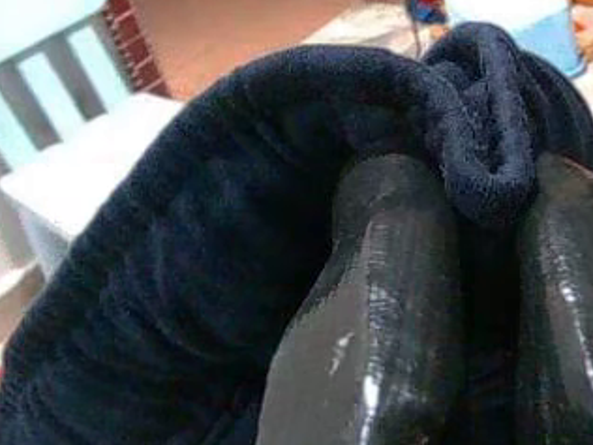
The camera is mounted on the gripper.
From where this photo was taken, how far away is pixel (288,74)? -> 95 mm
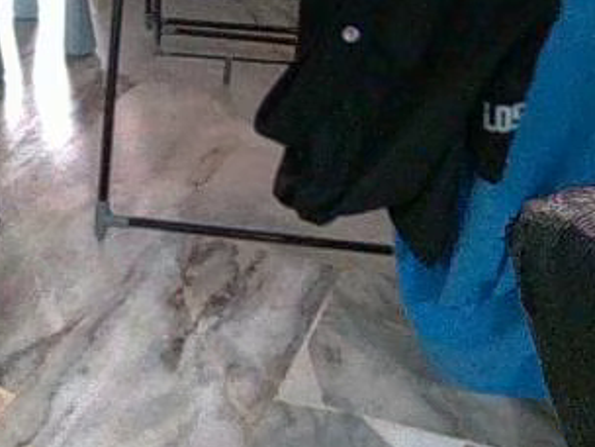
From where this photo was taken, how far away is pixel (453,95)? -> 691 mm
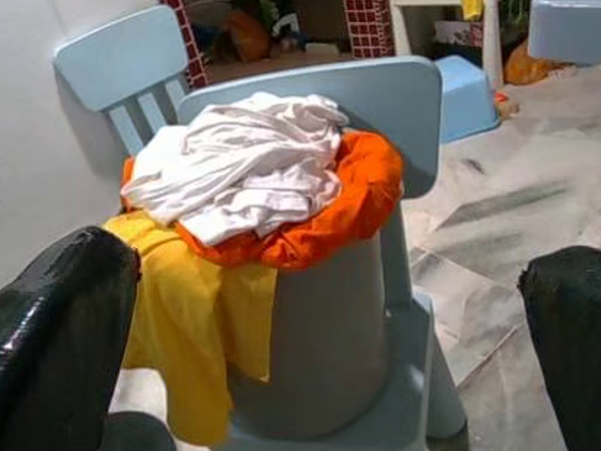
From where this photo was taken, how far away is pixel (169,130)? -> 752 mm
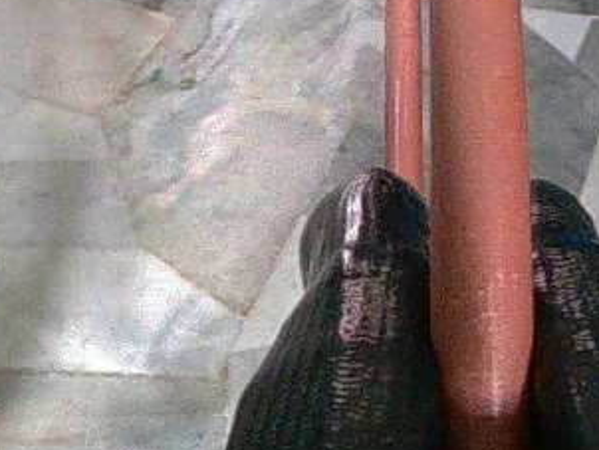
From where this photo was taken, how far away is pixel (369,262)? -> 69 mm
